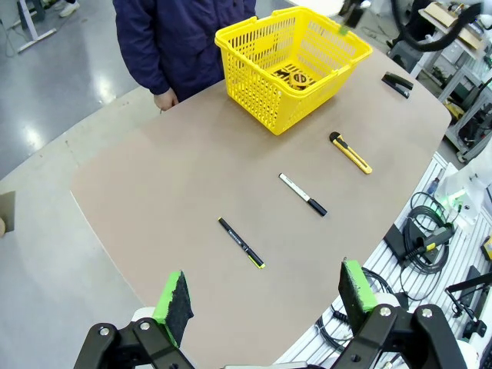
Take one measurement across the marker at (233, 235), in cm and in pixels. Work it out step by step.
Physical span ≈ 13.3 cm
Endpoints: (218, 219), (263, 267)
Span in the image = √((263 − 218)² + (267 − 219)²) = 66 px
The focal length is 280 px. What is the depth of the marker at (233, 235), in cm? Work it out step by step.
Depth = focal length × physical span ÷ span in the image = 280 × 13.3 ÷ 66 = 56.4 cm
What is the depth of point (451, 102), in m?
2.016
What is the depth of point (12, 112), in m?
1.665
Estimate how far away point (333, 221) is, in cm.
59.8
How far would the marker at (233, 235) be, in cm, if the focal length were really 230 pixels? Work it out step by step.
Depth = focal length × physical span ÷ span in the image = 230 × 13.3 ÷ 66 = 46.3 cm
